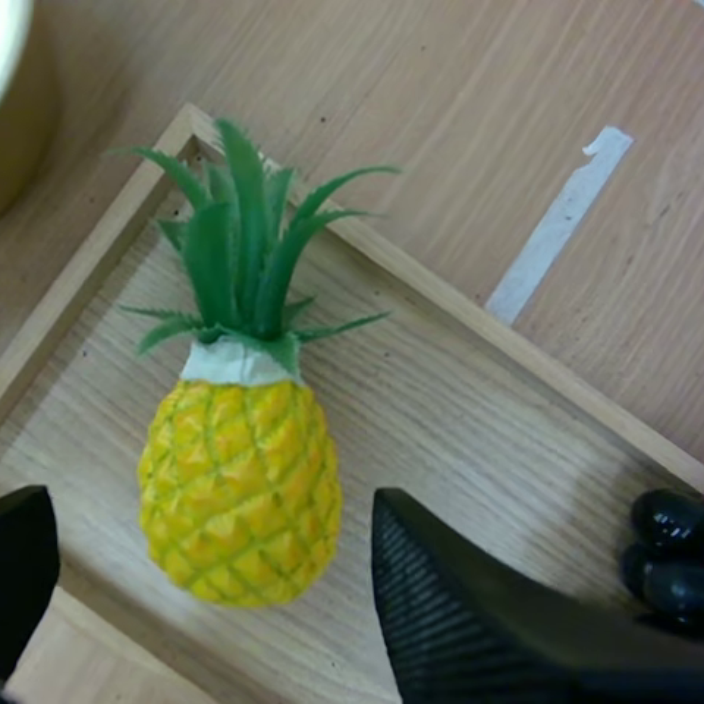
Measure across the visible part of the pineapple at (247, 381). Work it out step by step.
Actual size ≈ 11.1 cm
Edges: (231, 604), (263, 164)
Size in the image = sqrt((263 - 231)^2 + (604 - 164)^2) = 441 px
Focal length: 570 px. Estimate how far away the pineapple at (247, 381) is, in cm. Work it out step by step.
Distance = focal length * actual size / size in the image = 570 * 11.1 / 441 = 14.3 cm
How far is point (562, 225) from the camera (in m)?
0.209
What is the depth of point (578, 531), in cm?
19.7
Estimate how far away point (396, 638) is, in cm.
9.8
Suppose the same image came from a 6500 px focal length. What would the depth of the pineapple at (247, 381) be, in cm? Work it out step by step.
Distance = focal length * actual size / size in the image = 6500 * 11.1 / 441 = 163.6 cm
